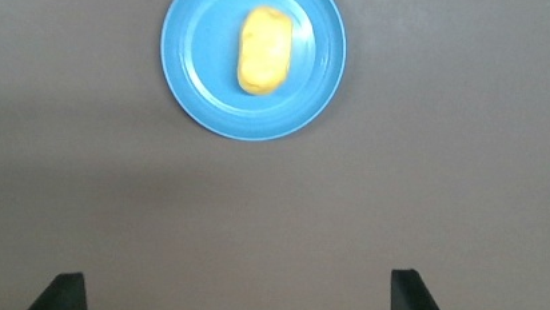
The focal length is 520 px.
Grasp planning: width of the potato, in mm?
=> 53
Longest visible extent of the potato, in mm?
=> 89
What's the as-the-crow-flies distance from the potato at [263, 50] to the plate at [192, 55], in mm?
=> 88
